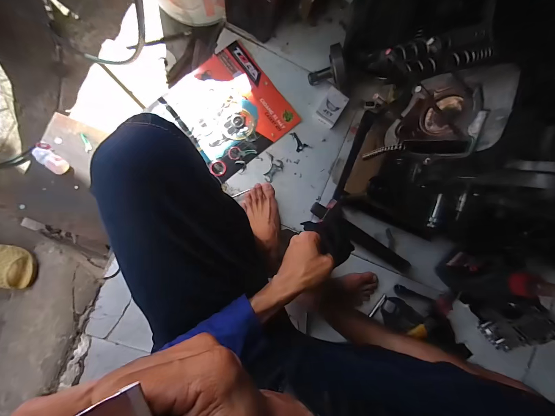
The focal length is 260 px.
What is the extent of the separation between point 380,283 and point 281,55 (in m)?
0.659

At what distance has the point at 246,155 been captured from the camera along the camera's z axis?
639 mm

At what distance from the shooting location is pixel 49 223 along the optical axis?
688 millimetres

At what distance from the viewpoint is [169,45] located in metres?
0.756

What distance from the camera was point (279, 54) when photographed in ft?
2.165

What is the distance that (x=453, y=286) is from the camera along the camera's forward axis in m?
0.692

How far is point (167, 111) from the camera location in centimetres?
62.4

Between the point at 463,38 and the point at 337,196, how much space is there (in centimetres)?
45.6

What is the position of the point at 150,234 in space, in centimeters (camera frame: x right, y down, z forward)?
(-13.3, 2.7, 26.9)

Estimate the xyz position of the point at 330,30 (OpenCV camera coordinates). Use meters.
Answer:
(0.142, -0.479, 0.689)

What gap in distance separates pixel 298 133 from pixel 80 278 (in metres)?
0.635

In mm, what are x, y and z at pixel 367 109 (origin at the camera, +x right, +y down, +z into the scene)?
(244, -267, 694)

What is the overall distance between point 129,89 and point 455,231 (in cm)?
90.5

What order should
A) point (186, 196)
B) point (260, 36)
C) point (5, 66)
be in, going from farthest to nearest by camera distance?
point (5, 66)
point (260, 36)
point (186, 196)

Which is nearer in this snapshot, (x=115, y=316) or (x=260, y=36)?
(x=115, y=316)

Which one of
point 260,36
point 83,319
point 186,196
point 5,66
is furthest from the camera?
point 5,66

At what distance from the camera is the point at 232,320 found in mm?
326

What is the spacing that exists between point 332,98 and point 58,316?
0.847 m

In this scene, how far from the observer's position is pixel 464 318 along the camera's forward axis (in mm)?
742

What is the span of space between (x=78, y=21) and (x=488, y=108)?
1339mm

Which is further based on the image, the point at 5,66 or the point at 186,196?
the point at 5,66

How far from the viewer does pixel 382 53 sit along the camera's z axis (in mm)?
628

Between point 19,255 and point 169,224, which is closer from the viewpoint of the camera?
point 169,224
